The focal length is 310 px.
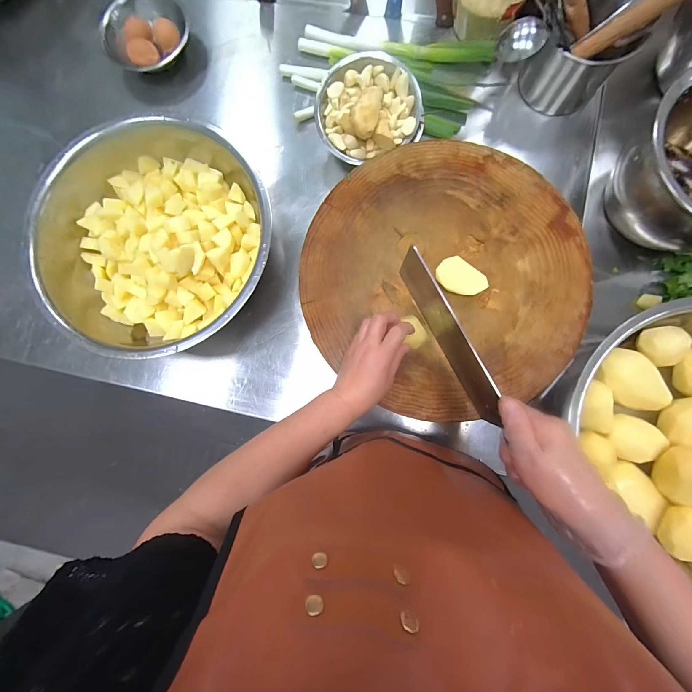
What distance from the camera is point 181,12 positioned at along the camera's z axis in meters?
0.591

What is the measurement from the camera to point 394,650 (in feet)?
0.456

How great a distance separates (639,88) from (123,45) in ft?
3.223

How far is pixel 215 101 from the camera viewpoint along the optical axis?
2.046ft

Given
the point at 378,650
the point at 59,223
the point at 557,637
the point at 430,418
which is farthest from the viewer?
the point at 59,223

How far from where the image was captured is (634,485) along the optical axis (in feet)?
1.487

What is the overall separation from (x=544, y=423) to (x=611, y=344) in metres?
0.219

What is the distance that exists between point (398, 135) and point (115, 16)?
59.3 centimetres

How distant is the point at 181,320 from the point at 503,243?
0.526 m

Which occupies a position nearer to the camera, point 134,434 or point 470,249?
point 470,249

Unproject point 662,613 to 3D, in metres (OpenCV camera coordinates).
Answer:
(0.235, 0.199, 0.228)

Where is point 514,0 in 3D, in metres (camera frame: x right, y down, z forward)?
(0.276, -0.567, 0.503)

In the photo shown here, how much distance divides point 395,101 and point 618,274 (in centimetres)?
47.8

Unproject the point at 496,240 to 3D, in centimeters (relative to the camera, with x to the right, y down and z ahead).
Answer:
(22.0, -15.4, 44.8)

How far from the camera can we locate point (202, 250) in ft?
1.656

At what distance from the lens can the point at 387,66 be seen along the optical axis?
1.640ft

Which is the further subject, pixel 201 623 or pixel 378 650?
pixel 201 623

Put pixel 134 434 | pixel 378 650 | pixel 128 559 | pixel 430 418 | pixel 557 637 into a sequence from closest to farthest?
pixel 378 650
pixel 557 637
pixel 128 559
pixel 430 418
pixel 134 434

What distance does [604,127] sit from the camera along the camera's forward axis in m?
0.567

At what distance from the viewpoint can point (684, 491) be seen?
1.341ft

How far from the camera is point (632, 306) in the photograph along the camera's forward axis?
0.521 meters

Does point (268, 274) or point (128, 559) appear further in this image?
point (268, 274)

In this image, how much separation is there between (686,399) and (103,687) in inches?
28.00
